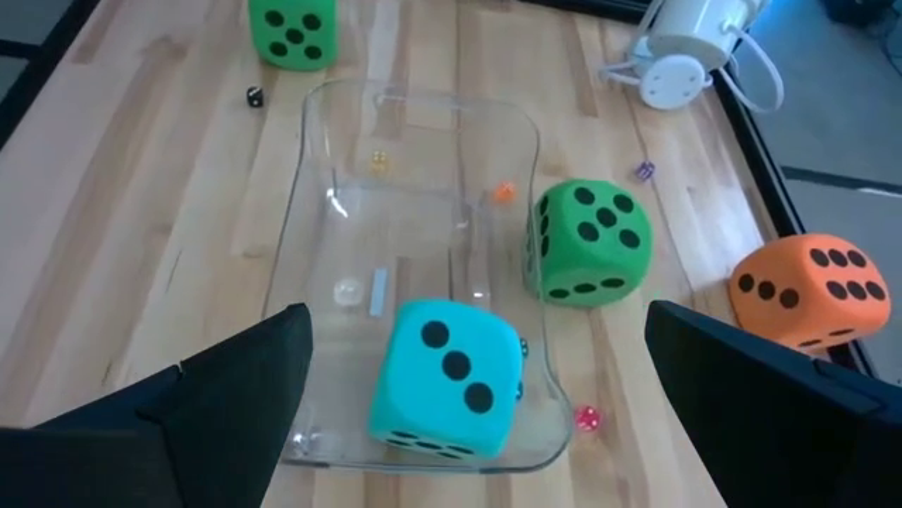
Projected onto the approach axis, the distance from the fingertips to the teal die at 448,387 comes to 11.6 centimetres.
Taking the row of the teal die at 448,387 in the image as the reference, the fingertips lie above it.
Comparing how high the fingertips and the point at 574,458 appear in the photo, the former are higher.
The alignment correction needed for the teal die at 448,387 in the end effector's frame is 1.0 centimetres to the left and 10.2 centimetres down.
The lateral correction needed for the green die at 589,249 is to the right.
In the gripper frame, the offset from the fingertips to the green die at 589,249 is 9.0 centimetres to the right, 5.7 centimetres down and 21.4 centimetres forward.
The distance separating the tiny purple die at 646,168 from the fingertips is 44.3 centimetres.
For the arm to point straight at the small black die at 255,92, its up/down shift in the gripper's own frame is 4.7 centimetres up.
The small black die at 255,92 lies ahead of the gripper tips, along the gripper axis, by 35.4 centimetres.
